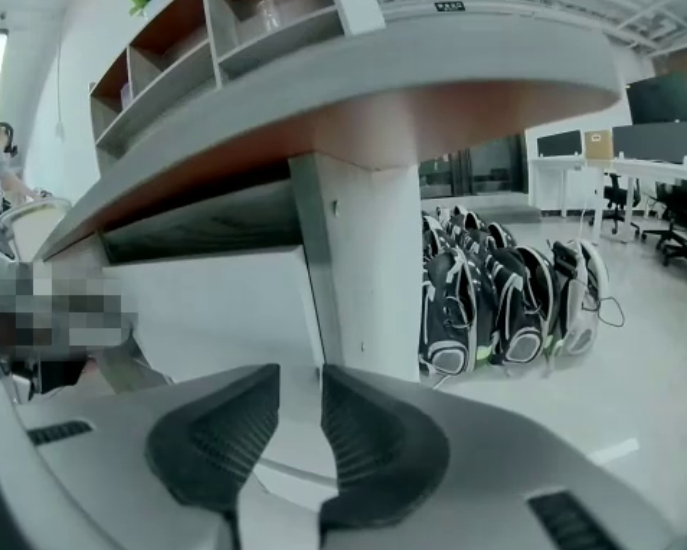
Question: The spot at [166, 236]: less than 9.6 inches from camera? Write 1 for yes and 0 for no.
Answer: 1

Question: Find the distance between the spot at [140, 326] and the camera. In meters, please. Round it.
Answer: Looks like 0.12 meters.

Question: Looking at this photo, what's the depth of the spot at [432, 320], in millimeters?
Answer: About 688 millimeters from the camera.

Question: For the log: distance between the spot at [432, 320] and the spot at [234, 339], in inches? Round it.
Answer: ~27 inches

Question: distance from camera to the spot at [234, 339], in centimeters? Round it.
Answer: 11 centimeters or so.

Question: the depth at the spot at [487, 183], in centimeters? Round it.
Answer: Estimated at 269 centimeters.

